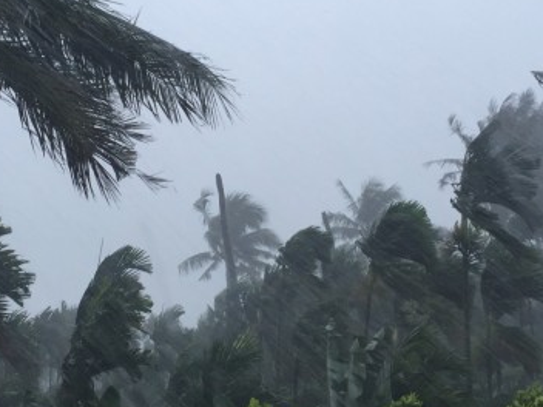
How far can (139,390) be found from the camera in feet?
77.2

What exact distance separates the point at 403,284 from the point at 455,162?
19.7 meters

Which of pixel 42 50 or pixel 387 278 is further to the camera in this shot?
pixel 387 278

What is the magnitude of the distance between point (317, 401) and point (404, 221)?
10.9 ft

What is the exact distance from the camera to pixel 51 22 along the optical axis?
23.8 ft

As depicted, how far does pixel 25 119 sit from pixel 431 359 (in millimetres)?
7688

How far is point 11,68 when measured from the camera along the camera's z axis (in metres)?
6.86

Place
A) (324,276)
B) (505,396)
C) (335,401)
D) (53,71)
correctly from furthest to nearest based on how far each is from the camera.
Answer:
(324,276), (505,396), (335,401), (53,71)

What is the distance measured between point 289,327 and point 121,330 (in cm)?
741

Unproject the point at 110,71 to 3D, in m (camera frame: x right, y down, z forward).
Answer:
(-1.34, -1.09, 7.77)

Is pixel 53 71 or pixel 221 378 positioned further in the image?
pixel 221 378

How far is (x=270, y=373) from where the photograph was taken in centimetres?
1944

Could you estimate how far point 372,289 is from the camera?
16065mm

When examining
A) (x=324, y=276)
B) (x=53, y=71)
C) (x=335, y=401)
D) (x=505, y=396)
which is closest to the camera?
(x=53, y=71)

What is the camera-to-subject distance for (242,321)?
841 inches

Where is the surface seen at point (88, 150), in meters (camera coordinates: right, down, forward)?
(-1.30, -0.38, 6.67)

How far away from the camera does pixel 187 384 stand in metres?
11.9

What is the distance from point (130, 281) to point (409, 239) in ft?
17.1

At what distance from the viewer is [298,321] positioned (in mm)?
16805

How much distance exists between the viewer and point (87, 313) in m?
10.8

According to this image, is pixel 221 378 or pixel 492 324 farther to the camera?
pixel 492 324

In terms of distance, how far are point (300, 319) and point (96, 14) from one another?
1012 cm

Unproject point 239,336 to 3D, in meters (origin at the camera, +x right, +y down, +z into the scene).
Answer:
(-0.41, 1.70, 12.07)
